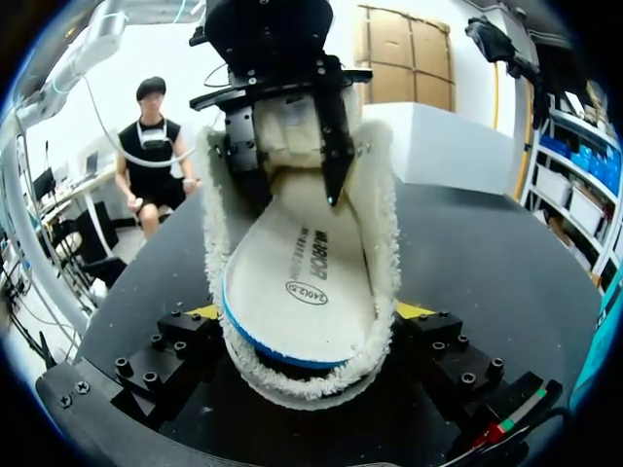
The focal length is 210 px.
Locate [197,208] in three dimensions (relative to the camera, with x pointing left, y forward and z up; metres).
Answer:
(0.155, 0.249, 0.031)

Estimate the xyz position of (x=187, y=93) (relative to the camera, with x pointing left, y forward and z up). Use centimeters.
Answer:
(98.1, 113.8, 108.6)

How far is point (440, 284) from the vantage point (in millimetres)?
135

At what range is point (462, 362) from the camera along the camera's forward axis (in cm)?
4.4

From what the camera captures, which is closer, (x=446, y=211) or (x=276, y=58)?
(x=276, y=58)

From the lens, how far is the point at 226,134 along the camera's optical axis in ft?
0.410

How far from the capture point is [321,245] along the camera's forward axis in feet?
0.381

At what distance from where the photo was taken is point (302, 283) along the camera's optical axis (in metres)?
0.091

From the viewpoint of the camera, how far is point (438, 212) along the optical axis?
0.236 m

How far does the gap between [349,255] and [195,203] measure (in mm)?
250

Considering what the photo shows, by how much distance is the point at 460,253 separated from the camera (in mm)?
164

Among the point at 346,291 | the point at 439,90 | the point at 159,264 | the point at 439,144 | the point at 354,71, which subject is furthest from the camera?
the point at 439,90

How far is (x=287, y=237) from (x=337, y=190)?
52 mm

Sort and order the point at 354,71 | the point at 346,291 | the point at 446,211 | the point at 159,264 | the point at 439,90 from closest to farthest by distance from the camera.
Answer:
1. the point at 346,291
2. the point at 354,71
3. the point at 159,264
4. the point at 446,211
5. the point at 439,90

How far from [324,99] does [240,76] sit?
0.208 ft

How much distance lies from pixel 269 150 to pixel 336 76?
75 millimetres

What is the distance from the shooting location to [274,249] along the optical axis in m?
0.104

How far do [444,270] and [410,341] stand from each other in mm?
105

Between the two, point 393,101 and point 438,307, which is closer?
point 438,307

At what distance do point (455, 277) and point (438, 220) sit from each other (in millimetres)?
103

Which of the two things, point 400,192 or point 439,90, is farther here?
point 439,90

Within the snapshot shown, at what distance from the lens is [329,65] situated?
11.1 centimetres

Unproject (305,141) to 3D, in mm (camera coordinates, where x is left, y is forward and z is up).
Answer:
(5, 140, 65)
